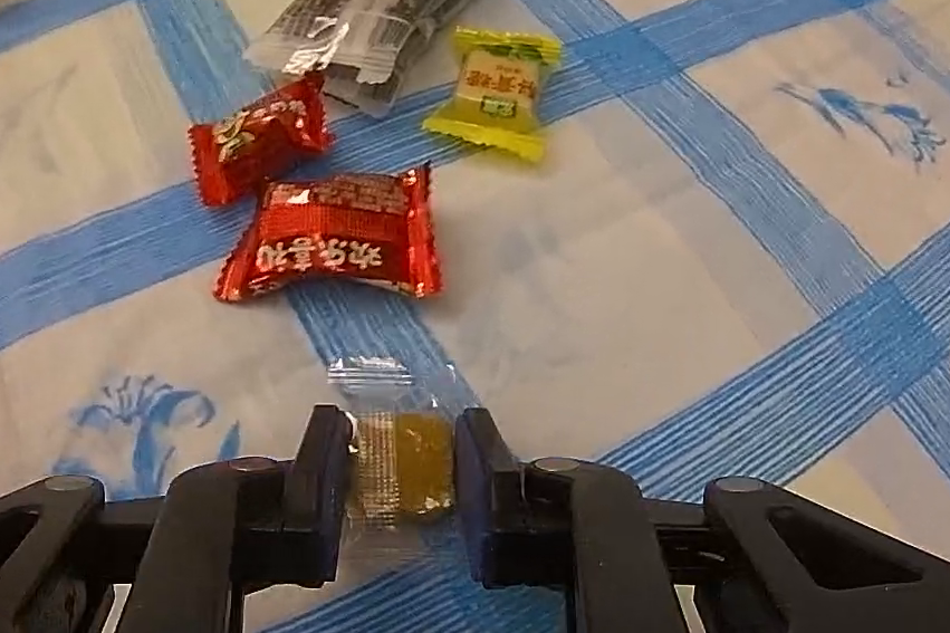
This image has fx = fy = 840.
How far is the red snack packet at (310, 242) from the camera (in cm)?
20.3
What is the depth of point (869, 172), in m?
0.217
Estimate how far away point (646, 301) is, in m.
0.194
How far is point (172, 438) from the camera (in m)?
0.175
